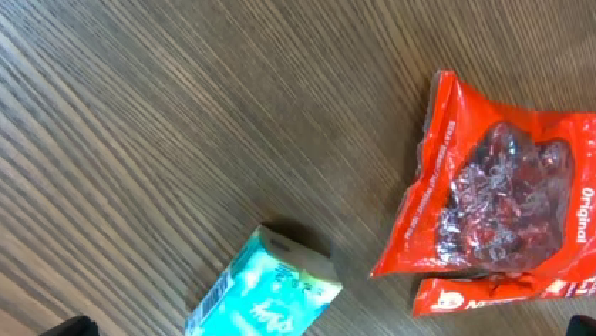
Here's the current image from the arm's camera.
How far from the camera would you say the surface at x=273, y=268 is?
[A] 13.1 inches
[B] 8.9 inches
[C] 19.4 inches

[B] 8.9 inches

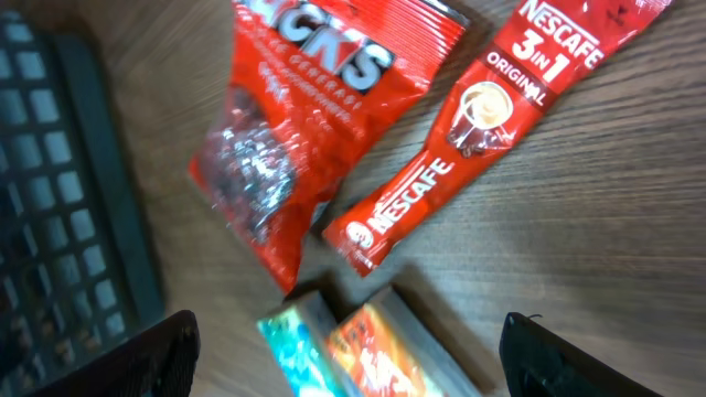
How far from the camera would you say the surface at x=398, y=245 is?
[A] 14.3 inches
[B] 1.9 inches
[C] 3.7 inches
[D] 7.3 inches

[D] 7.3 inches

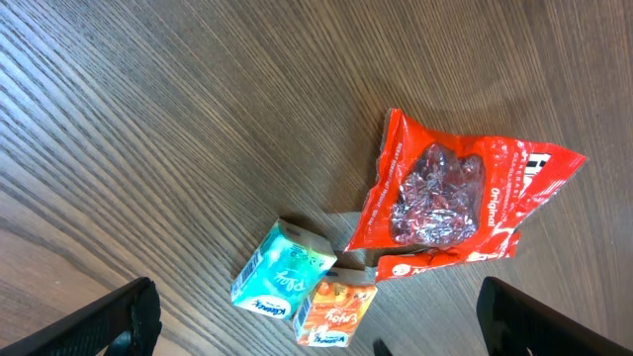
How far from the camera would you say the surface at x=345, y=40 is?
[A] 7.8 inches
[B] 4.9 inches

[A] 7.8 inches

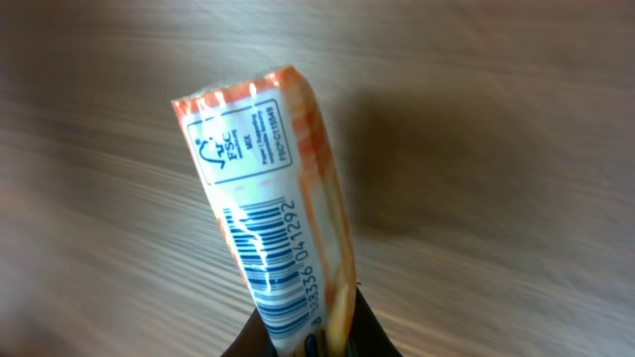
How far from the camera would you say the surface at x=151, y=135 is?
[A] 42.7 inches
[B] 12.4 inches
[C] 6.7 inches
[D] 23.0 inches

[C] 6.7 inches

